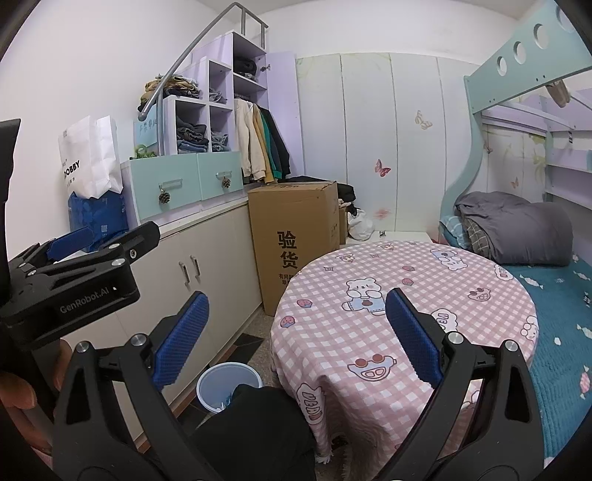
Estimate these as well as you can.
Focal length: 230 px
Prompt: Compute the norm of the vector from the round table at (425, 290) to pixel (138, 68).
1: 197 mm
2: 1637 mm
3: 808 mm
4: 399 mm
Response: 2

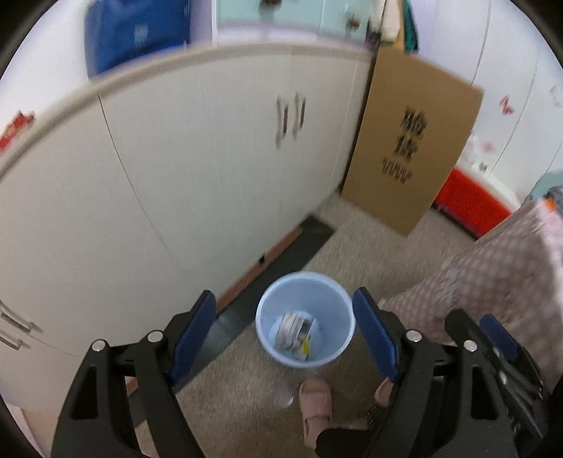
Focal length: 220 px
Prompt: Compute the norm of the vector from the dark strip at (281, 261) to the small yellow scrap at (307, 347).
1: 1404 mm
2: 727 mm
3: 377 mm
Response: 3

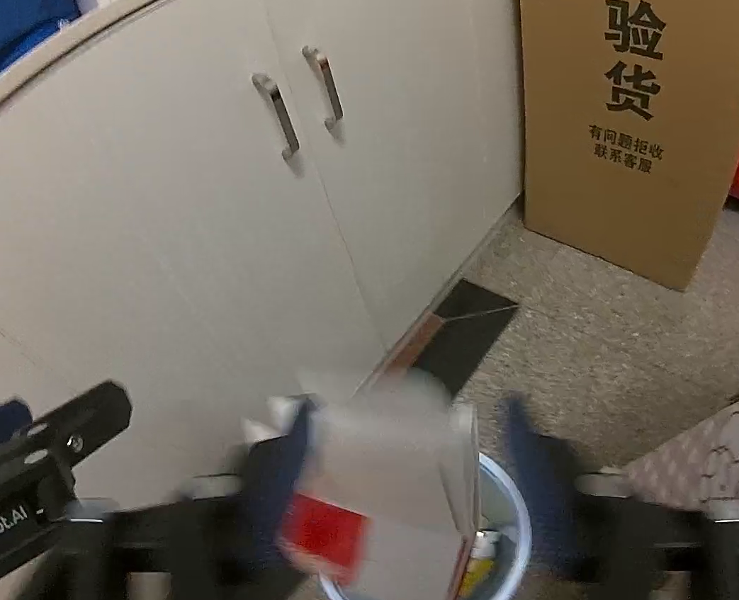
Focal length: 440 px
Prompt: Compute the norm of the vector from pixel (592, 396) to the tall cardboard box at (634, 69).
1: 347 mm
2: 597 mm
Response: 2

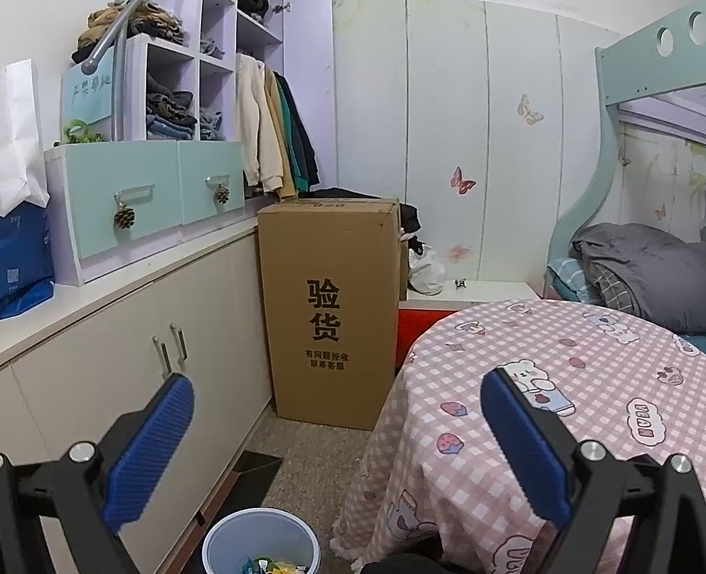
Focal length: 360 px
Prompt: Compute the norm of the vector from the long worktop at (37, 319) to the round table at (568, 410).
1: 791 mm
2: 1394 mm
Response: 1

